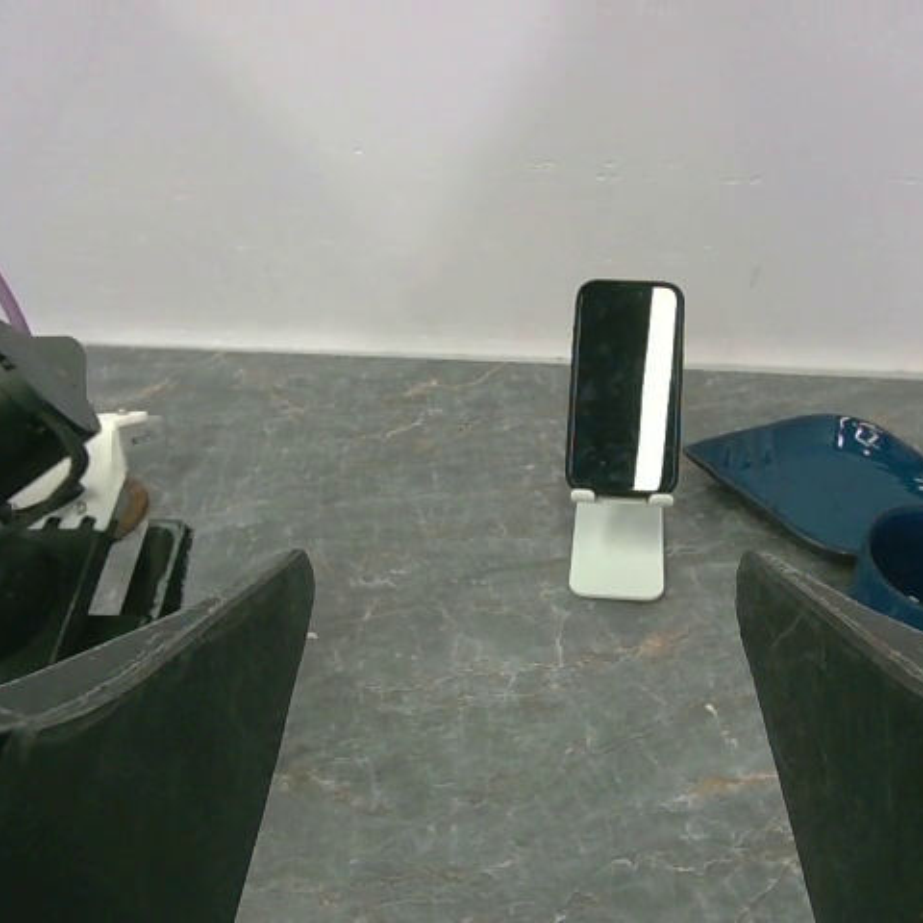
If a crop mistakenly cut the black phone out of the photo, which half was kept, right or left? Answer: left
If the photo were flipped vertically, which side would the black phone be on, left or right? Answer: right
